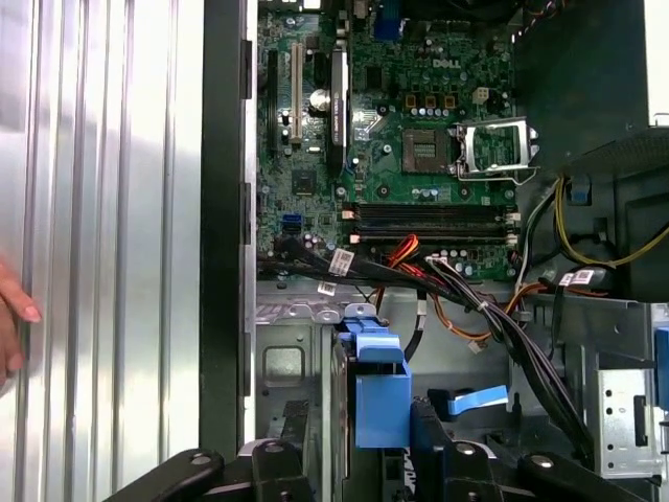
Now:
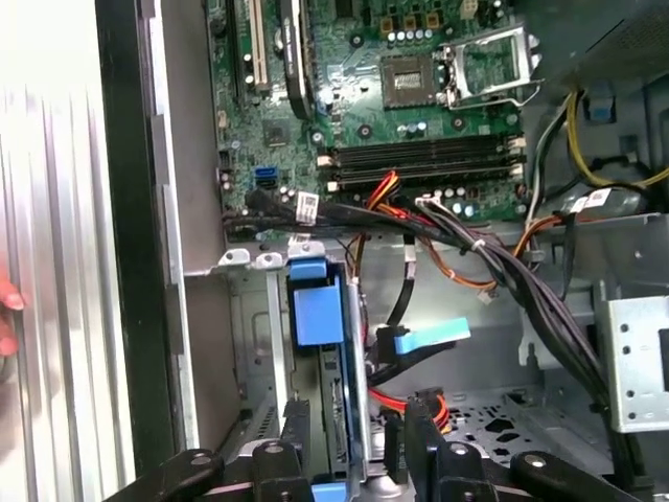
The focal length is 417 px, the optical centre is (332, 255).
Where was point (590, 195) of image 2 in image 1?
[576, 272]
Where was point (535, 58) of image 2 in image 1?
[534, 148]
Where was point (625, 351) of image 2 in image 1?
[608, 412]
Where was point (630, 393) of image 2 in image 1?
[610, 447]
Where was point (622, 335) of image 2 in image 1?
[606, 399]
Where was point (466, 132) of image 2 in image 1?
[470, 201]
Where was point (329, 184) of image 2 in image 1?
[352, 237]
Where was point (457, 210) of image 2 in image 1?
[459, 269]
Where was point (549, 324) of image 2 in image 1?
[542, 381]
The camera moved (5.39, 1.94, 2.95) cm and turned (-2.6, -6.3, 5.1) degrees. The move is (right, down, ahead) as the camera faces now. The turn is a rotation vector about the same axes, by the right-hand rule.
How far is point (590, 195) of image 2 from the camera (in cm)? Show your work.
Same point in image 1: (576, 272)
Lens distortion: small
With the camera's turn undone = (576, 272) rotated by (2.6, 6.3, -5.1) degrees = (642, 228)
Shift in x = 642 - 590 = 52 px
Pixels from centre = 642 - 332 = 310 px
Depth = (focal length * move right - pixels from centre * move ahead) / shift = (417 * 5.39 - 310 * 2.95) / 52 = (2247.63 - 914.5) / 52 = 1333.13 / 52 = 25.6 cm
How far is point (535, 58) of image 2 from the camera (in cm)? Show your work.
Same point in image 1: (534, 148)
Lens distortion: small
With the camera's turn undone = (534, 148) rotated by (2.6, 6.3, -5.1) degrees = (585, 99)
Shift in x = 585 - 535 = 50 px
Pixels from centre = 585 - 332 = 253 px
Depth = (focal length * move right - pixels from centre * move ahead) / shift = (417 * 5.39 - 253 * 2.95) / 50 = (2247.63 - 746.35) / 50 = 1501.28 / 50 = 30.0 cm
